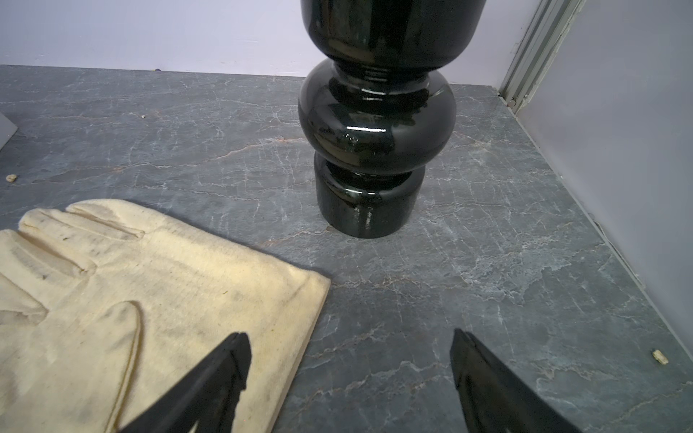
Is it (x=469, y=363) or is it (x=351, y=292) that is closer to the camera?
(x=469, y=363)

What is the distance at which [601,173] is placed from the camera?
264 millimetres

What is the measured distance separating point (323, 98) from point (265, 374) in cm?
15.3

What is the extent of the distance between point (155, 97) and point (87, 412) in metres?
0.348

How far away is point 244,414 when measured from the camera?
0.425 feet

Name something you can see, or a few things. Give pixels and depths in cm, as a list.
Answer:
- cream glove [157,300]: 16.2 cm
- black vase [375,123]: 13.4 cm

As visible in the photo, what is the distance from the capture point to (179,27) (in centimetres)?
34.2

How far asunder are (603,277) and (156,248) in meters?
0.348

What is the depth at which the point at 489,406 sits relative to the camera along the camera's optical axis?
0.070 m

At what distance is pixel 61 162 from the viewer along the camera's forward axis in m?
0.251

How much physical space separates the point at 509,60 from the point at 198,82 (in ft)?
1.528

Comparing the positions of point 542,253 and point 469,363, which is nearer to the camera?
point 469,363

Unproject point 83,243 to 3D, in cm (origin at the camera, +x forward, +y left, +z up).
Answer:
(18.8, 20.4, -2.3)

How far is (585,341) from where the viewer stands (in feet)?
0.530

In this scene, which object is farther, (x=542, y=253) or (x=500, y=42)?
(x=500, y=42)

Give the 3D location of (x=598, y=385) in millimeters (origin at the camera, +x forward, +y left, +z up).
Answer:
(147, -153, -98)

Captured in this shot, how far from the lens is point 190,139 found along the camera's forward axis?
11.01 inches

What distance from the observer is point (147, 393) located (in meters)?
0.132
